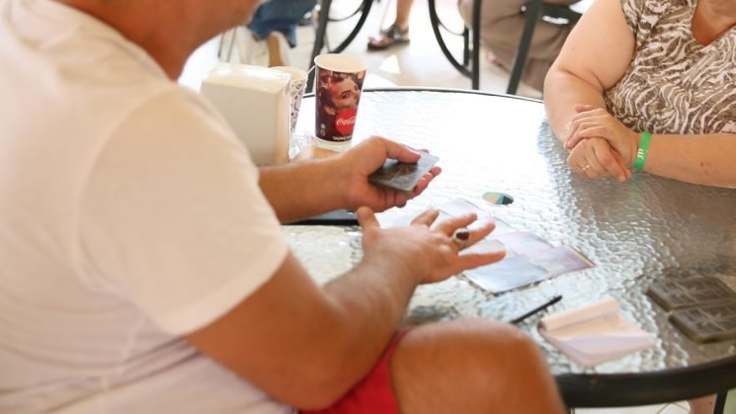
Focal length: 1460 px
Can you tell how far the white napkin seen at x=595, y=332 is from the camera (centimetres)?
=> Approximately 188.7 centimetres
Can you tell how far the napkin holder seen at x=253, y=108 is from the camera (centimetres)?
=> Approximately 215.7 centimetres
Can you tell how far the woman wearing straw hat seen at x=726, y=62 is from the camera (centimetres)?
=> Approximately 254.5 centimetres
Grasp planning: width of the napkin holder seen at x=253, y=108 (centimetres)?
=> Approximately 11.4 centimetres
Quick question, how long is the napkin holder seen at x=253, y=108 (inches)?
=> Approximately 6.7 inches
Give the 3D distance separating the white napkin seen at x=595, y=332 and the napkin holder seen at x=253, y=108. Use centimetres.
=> Approximately 61.9 centimetres
